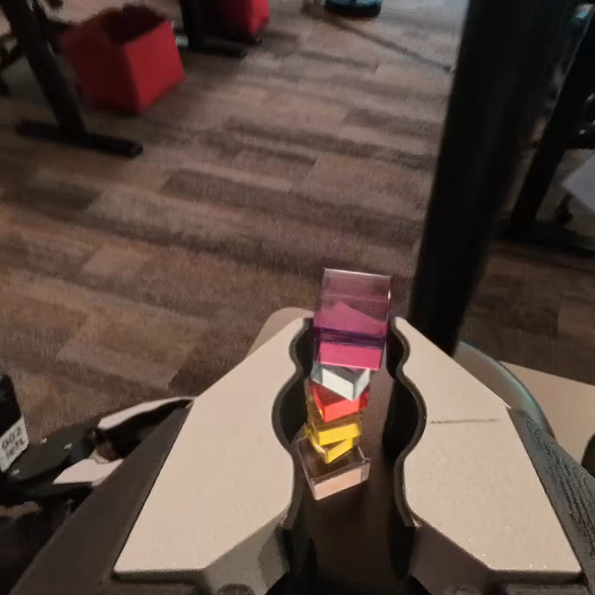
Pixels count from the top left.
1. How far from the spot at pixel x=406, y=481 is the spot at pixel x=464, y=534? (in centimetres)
Approx. 1.4 centimetres
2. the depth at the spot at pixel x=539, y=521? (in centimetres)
Approx. 6.1 centimetres
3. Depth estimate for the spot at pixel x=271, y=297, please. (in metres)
Approx. 1.404 metres
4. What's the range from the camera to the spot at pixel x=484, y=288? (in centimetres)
Approx. 137.9 centimetres
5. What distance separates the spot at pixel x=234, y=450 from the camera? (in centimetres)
Approx. 8.3 centimetres
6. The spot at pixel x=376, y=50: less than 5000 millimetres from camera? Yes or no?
Yes
